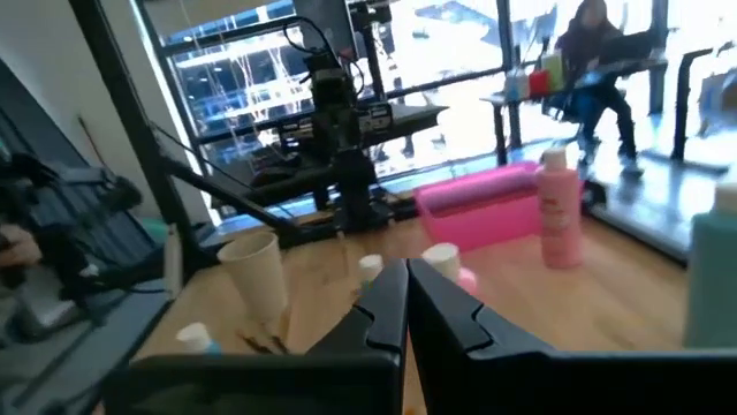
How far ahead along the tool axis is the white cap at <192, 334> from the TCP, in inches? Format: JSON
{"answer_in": 8.0}
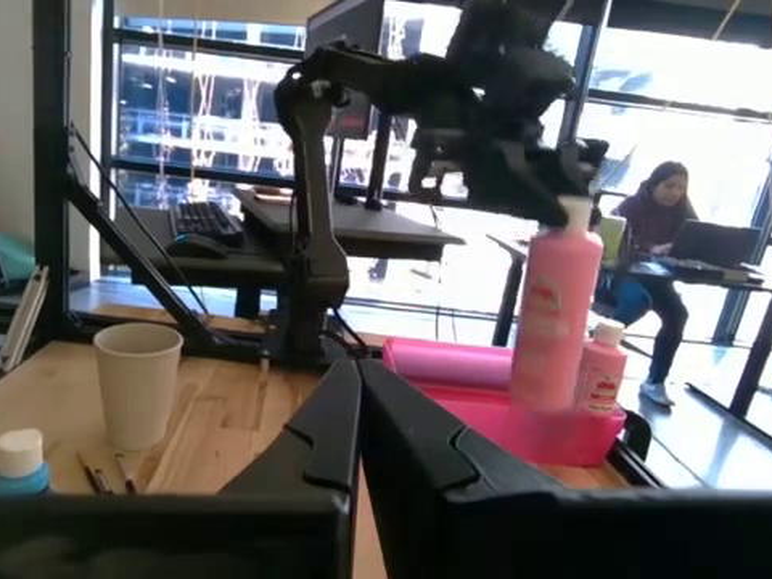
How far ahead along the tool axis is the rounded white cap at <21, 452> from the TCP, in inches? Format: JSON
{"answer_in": 7.1}
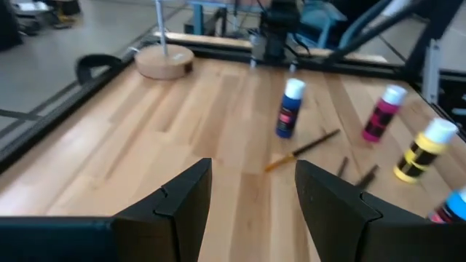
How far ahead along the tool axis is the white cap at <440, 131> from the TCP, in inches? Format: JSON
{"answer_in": 7.2}
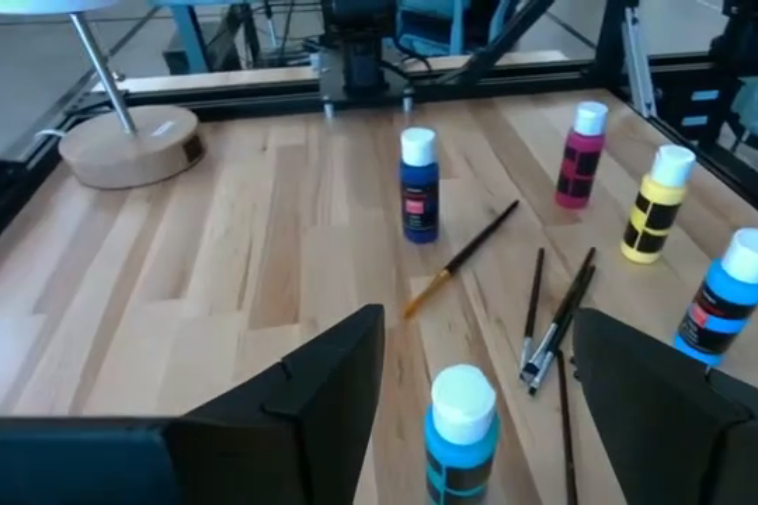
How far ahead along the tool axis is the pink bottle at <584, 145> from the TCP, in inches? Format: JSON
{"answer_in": 12.6}
